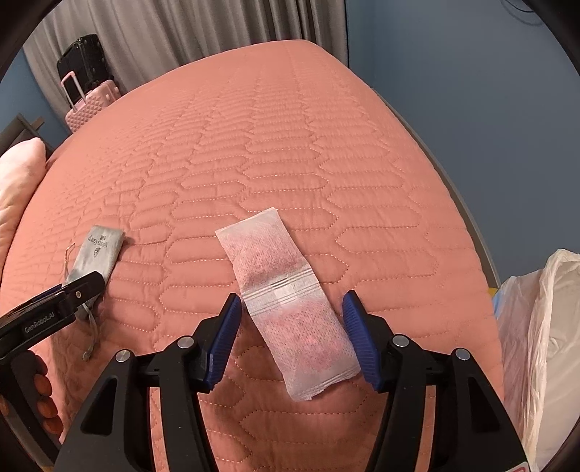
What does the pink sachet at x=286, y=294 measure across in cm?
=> It measures about 3.9 centimetres.
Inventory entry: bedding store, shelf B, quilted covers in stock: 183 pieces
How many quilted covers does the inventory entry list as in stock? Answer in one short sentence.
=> The entry lists 183 pieces in stock.
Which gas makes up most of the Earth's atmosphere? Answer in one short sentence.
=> Nitrogen makes up most of the Earth's atmosphere.
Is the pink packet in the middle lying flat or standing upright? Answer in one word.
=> Flat
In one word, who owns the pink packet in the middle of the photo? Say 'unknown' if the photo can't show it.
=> Unknown
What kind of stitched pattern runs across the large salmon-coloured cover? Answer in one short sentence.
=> It has a quilted pattern of wavy stitched lines.
